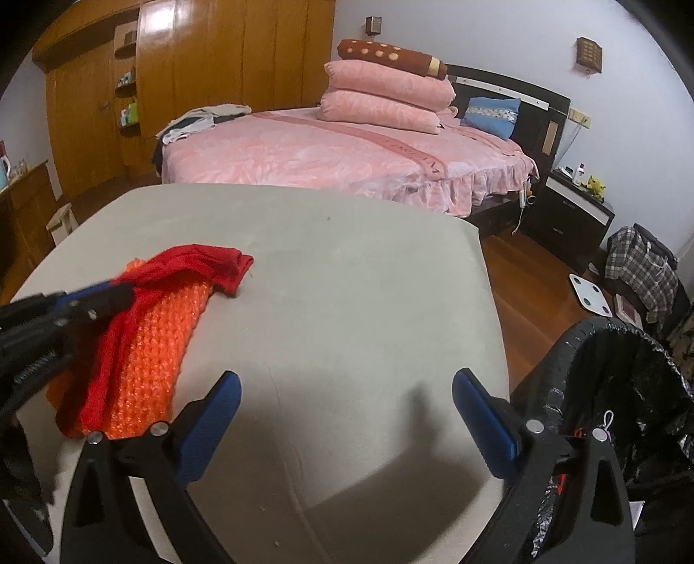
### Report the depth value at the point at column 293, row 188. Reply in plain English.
In this image, the depth of the point at column 293, row 188 is roughly 12.5 inches.

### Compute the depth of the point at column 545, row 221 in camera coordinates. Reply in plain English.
The distance between the camera and the point at column 545, row 221 comes out to 49.4 inches.

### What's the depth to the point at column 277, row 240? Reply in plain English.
The point at column 277, row 240 is at a depth of 9.2 inches.

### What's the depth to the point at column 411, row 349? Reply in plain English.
The distance between the lens and the point at column 411, row 349 is 6.3 inches.

